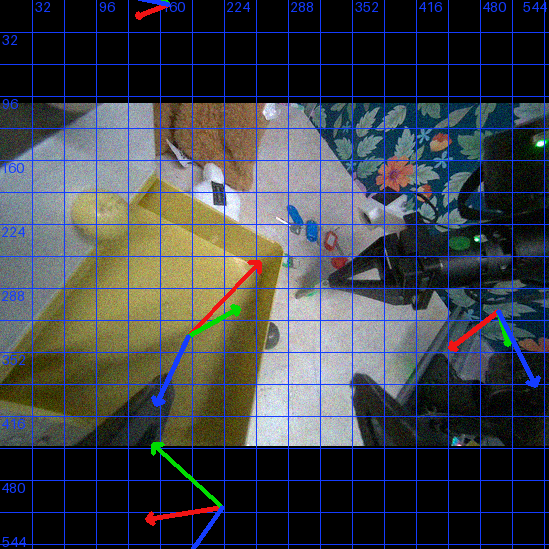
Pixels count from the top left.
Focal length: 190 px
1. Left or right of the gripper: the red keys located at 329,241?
Looks like right.
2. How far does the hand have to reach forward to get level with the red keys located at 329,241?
Estimated 0.312 m.
